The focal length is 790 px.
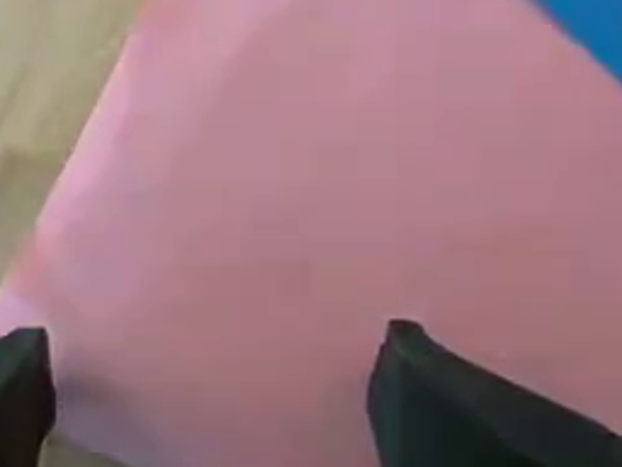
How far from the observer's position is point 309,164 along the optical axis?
12.1 centimetres

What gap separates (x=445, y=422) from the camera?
89 mm

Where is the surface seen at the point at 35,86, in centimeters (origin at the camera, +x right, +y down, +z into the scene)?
(-4.3, -2.3, 11.7)

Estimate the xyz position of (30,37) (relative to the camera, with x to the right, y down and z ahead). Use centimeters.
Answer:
(-4.5, -3.2, 12.0)

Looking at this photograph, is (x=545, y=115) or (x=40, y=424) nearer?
(x=40, y=424)

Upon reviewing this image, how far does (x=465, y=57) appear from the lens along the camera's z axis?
0.131m

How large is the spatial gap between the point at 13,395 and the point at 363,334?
0.051 meters

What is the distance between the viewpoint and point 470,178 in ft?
0.408

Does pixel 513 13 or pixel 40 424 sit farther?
pixel 513 13

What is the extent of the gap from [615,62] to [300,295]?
61mm

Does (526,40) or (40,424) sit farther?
(526,40)

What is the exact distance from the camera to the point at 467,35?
133mm

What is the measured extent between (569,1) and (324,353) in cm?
6.9

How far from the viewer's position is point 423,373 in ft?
0.315

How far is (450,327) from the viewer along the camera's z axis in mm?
117

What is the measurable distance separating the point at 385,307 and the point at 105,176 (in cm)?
4.5

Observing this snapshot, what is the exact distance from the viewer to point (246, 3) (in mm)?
129

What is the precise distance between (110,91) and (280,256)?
3.7cm

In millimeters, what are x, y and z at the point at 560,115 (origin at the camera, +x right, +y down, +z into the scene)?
(36, -18, 129)

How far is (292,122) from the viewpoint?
123mm

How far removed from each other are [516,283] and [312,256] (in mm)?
29
